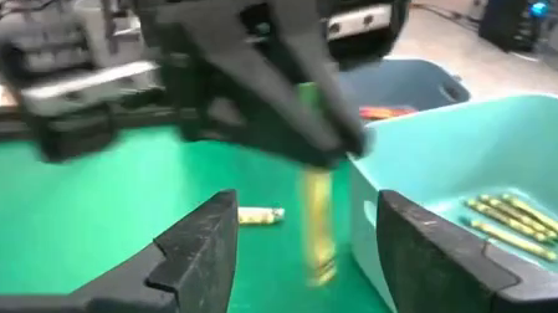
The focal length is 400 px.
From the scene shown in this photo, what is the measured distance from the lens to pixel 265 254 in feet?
1.287

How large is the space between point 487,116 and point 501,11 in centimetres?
332.2

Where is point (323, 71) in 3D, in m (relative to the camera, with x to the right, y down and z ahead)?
(0.016, -0.030, 0.141)

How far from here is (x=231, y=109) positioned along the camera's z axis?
0.524 feet

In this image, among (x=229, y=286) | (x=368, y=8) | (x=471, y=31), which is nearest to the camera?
(x=229, y=286)

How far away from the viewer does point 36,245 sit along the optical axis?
1.285 feet

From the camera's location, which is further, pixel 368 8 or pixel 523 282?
pixel 368 8

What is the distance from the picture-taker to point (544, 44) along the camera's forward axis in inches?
124.69

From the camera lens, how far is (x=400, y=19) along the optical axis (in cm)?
21.3

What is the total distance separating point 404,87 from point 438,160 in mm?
226

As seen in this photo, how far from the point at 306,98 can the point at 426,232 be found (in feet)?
0.220

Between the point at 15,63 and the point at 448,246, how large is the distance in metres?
0.153

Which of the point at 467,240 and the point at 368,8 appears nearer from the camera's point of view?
the point at 467,240

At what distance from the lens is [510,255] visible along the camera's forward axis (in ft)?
0.235

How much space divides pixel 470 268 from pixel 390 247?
0.099 feet

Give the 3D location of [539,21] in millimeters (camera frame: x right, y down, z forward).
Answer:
(1974, -1020, 3006)

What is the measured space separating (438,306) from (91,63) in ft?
0.485

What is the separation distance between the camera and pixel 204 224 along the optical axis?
83mm

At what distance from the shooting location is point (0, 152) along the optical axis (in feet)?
1.686

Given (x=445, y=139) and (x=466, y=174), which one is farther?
(x=466, y=174)

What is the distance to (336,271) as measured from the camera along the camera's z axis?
1.234 ft

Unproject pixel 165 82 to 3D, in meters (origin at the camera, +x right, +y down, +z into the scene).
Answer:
(-0.045, -0.030, 0.160)

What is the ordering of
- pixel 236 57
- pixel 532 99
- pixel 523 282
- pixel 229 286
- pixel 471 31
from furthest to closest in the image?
1. pixel 471 31
2. pixel 532 99
3. pixel 236 57
4. pixel 229 286
5. pixel 523 282
